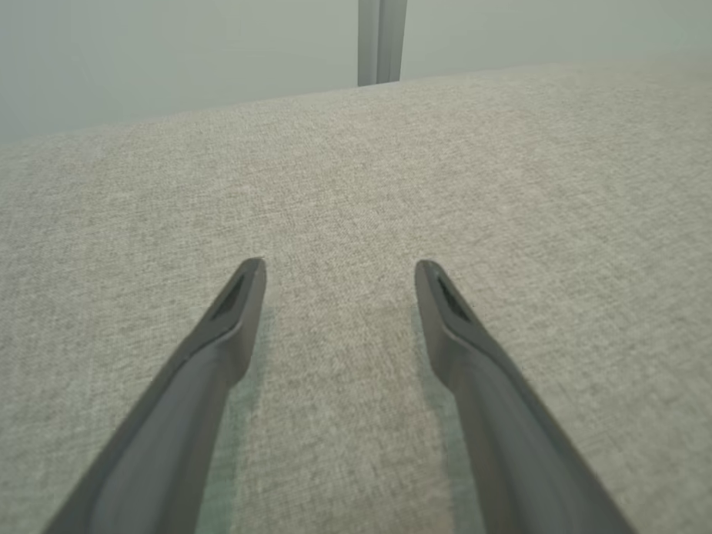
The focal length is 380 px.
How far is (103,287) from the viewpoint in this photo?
0.118 metres

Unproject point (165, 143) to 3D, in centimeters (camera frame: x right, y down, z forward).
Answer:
(-10.4, -6.8, 19.5)

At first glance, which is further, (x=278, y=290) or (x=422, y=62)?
(x=422, y=62)

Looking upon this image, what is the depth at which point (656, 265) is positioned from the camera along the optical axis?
0.425 ft

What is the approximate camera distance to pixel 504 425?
0.214 feet

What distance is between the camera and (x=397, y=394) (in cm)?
9.6

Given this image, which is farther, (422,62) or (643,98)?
(422,62)

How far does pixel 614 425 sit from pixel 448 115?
0.569 feet

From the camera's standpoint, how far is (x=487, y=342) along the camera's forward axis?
79 millimetres

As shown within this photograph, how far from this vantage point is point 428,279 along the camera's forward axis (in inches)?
3.76

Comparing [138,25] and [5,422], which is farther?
[138,25]

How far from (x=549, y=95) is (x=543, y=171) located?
0.107m

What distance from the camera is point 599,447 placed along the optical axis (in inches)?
3.53

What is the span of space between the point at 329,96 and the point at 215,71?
1.073 ft

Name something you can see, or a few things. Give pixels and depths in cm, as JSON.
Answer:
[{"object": "metal post", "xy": [379, 34], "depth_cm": 53.3}]

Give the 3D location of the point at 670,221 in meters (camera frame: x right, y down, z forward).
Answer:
(0.116, -0.017, 0.145)

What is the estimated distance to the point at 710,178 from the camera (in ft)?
0.549

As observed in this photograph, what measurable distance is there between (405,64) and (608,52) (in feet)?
1.264
